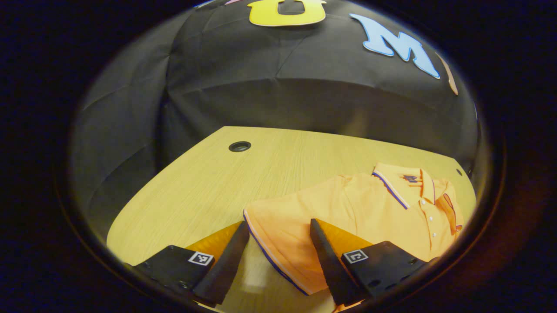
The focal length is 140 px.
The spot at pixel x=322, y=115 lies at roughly 42.4 cm from the camera.
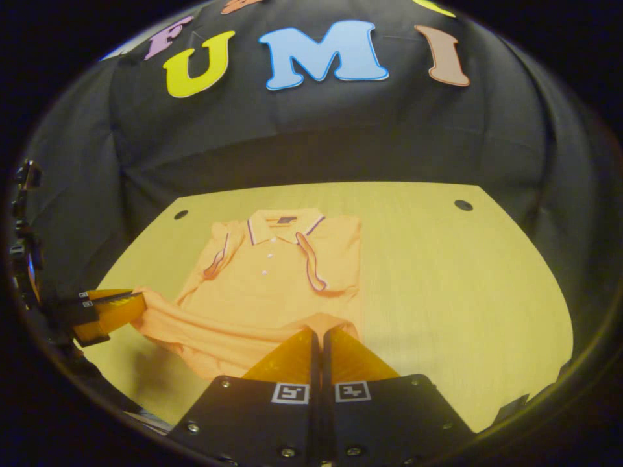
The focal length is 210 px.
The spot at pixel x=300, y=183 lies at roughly 64.2 cm from the camera.
